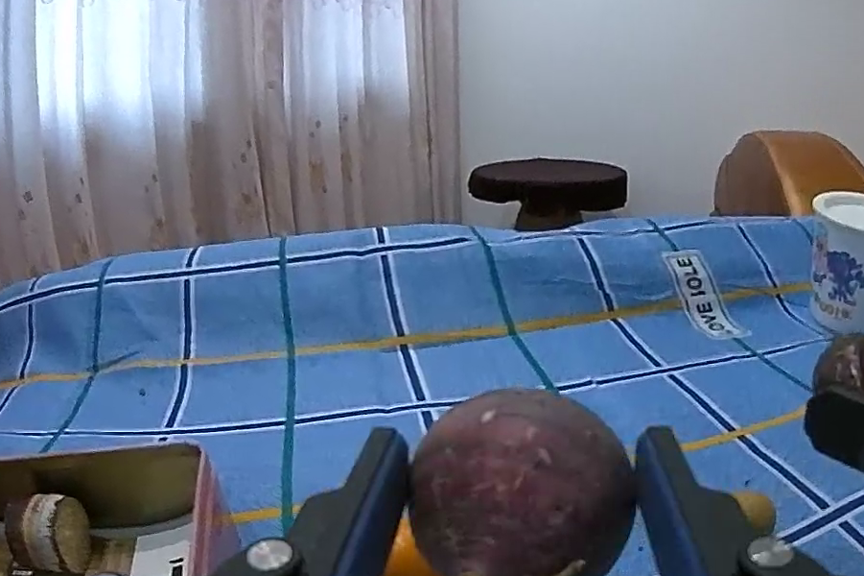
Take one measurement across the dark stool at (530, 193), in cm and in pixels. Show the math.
Real size ≈ 58.2 cm
Edge pixels: (470, 193), (626, 193)
Apparent size = 626 - 470 = 156 px
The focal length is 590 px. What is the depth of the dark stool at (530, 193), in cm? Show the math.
Distance = focal length * real size / apparent size = 590 * 58.2 / 156 = 220.1 cm
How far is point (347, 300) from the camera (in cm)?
40.6
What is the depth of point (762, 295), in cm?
46.7
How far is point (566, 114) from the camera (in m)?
2.521
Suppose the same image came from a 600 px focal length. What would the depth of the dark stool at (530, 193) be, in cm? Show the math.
Distance = focal length * real size / apparent size = 600 * 58.2 / 156 = 223.8 cm
